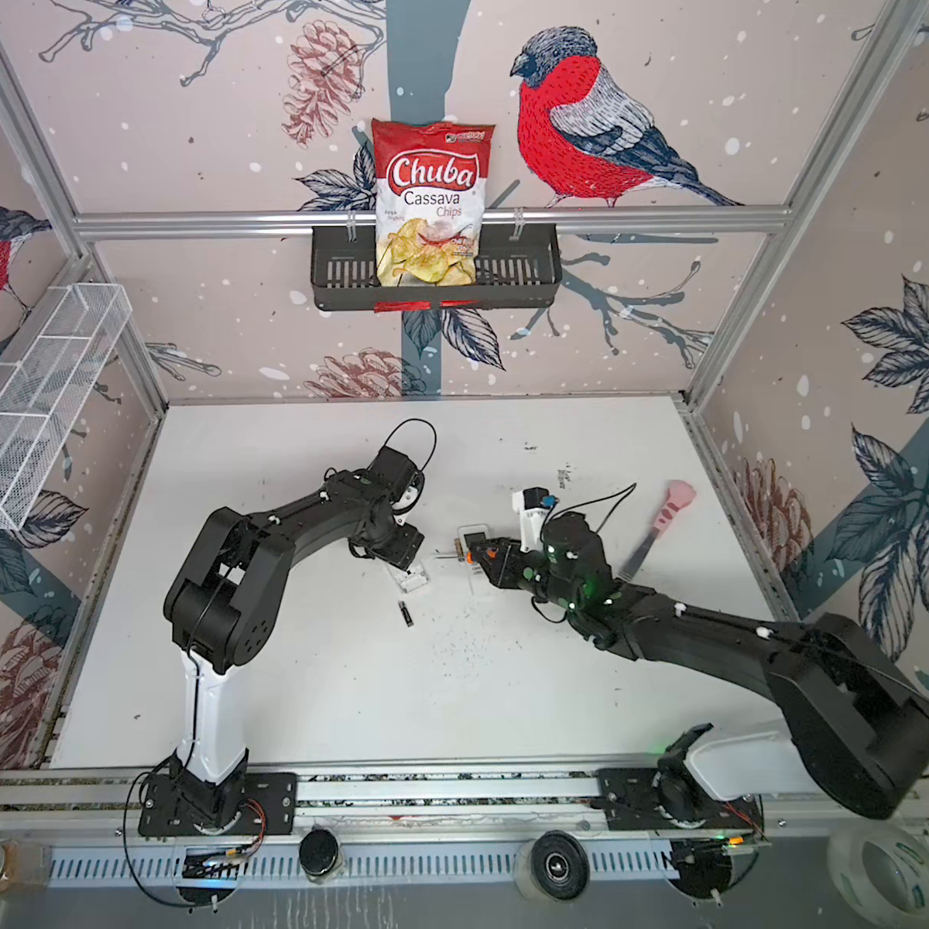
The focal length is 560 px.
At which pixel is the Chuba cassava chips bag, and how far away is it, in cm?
(430, 180), 84.3 cm
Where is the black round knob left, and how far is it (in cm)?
(320, 856), 62.3 cm
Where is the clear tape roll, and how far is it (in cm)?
(899, 878), 69.8 cm
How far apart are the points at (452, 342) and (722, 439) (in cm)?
60.9
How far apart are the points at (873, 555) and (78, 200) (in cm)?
134.0
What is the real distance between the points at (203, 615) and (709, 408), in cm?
117.1
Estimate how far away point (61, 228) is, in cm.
93.1
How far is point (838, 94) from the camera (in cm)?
81.8
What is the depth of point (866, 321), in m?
0.803
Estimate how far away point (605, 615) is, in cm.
65.1
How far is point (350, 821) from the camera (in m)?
0.734
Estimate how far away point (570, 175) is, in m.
0.924
